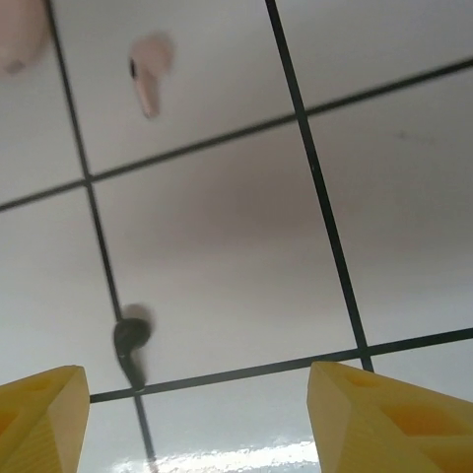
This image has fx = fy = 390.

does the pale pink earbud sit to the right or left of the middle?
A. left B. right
A
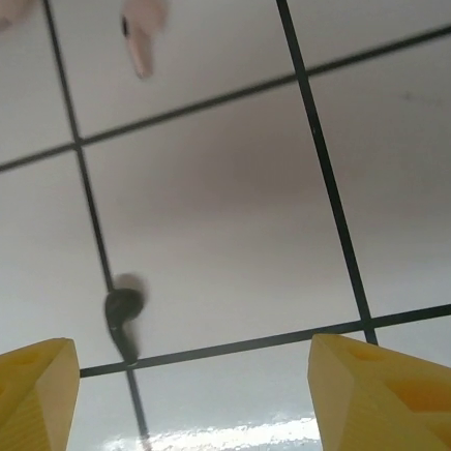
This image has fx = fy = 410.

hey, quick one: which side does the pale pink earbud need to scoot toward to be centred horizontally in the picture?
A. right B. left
A
